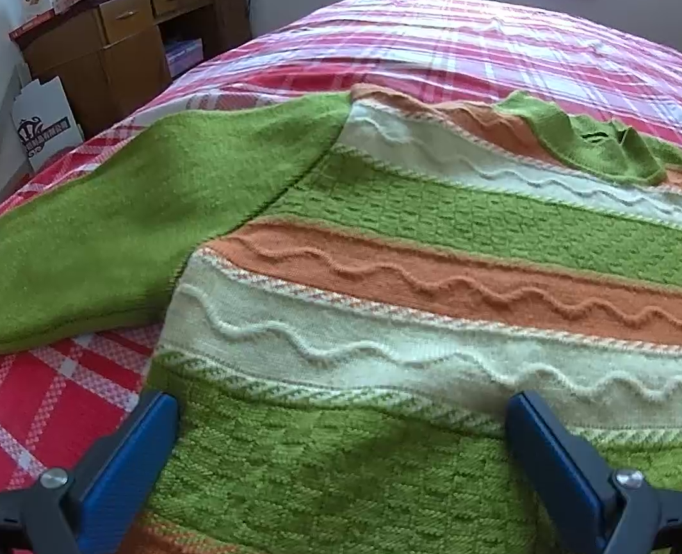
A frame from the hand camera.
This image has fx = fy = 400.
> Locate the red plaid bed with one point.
(478, 32)
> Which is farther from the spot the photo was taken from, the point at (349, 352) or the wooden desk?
wooden desk
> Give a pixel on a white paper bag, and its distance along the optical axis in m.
(47, 121), 1.212 meters
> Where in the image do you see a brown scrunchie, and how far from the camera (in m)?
No brown scrunchie in this image.
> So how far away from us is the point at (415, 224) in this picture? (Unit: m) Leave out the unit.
0.166
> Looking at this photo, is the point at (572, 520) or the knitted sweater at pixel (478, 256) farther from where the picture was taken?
knitted sweater at pixel (478, 256)
